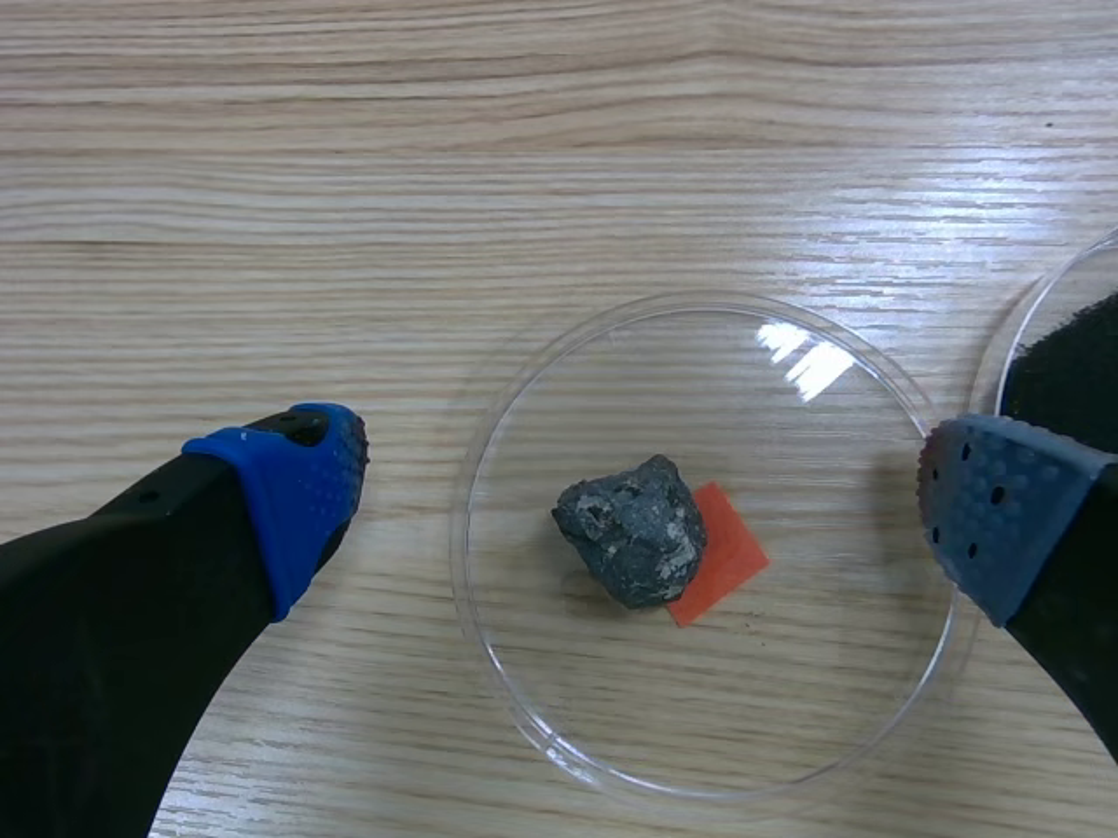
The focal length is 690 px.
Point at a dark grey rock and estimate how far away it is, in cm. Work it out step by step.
Position in the image: (634, 528)
Endpoints: (608, 477), (670, 601)
Size in the image = sqrt((670 - 608)^2 + (601 - 477)^2) = 139 px
Physical size ≈ 2.4 cm
Distance = focal length * physical size / size in the image = 690 * 2.4 / 139 = 11.9 cm
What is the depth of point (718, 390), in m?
0.130
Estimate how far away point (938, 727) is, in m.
0.120
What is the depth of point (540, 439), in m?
0.134
